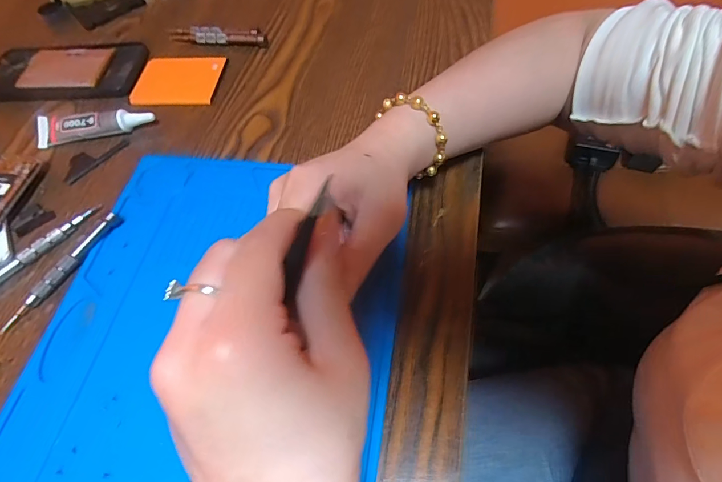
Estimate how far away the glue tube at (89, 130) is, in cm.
35.4
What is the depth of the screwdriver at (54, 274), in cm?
28.6
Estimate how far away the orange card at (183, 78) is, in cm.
39.1
